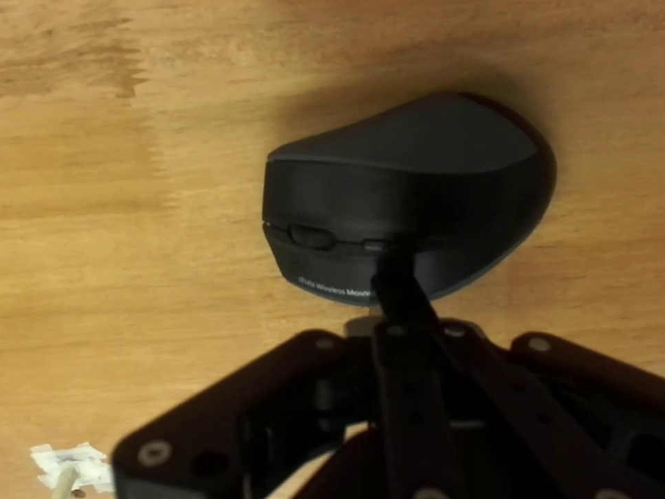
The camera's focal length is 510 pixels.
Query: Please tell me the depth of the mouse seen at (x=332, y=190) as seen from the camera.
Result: 161 millimeters.
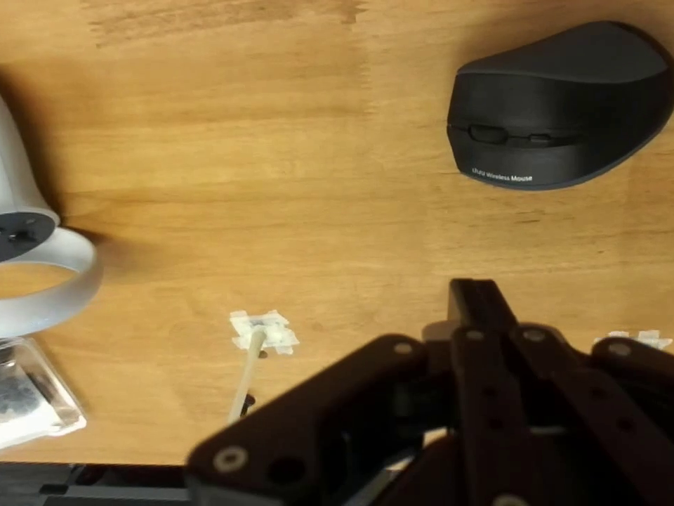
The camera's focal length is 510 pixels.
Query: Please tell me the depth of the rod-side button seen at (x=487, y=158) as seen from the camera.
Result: 238 millimeters.
